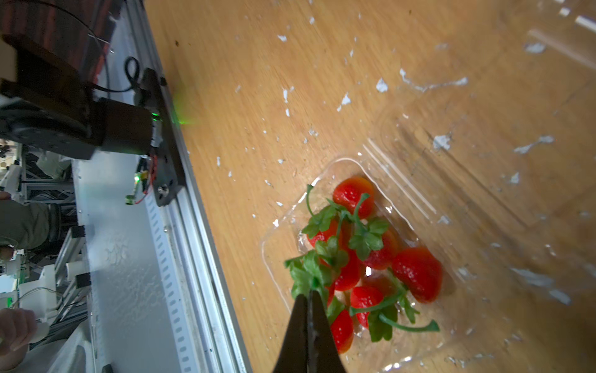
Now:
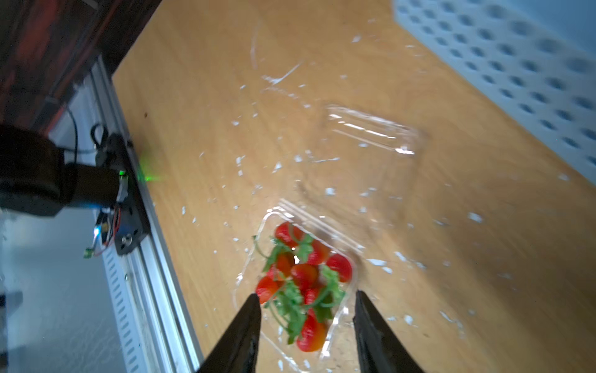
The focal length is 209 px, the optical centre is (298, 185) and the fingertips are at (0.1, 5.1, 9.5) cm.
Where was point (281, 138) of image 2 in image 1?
[354, 54]
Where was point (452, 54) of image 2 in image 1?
out of view
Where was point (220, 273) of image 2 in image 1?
[258, 243]
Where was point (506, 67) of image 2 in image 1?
out of view
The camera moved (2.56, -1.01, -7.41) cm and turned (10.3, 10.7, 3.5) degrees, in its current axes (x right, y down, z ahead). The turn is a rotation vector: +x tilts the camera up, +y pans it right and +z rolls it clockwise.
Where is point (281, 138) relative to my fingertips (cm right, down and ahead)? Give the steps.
Same point in image 1: (354, 54)
Lens distortion: small
Corrected for the turn = (354, 54) rotated by (-10.3, -10.7, -3.5) degrees = (305, 103)
Shift in y = 103 - 138 = -35 px
Pixels from centre = 103 - 185 = -82 px
Depth = (focal length * move down - pixels from centre * move ahead) / shift = (209 * (-1.01) - (-82) * (-7.41)) / (-35) = (-211.09 - 607.62) / (-35) = -818.71 / (-35) = 23.4 cm
Right of the camera ~ -1.9 cm
Down from the camera ~ -4.9 cm
From the fingertips = (right, down, depth) - fingertips = (-1.9, -4.9, 23.4) - (0.1, 5.1, 9.5) = (-2.0, -10.0, 13.9) cm
Would closing now pinch that exact spot? no
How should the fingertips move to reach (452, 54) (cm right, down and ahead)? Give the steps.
Same point in image 1: out of view, so can't triangulate
Estimated depth ~ 15.7 cm
Right of the camera ~ 11.6 cm
Down from the camera ~ -9.2 cm
From the fingertips = (right, down, depth) - fingertips = (11.6, -9.2, 15.7) - (0.1, 5.1, 9.5) = (11.5, -14.3, 6.2) cm
Would closing now pinch that exact spot? no
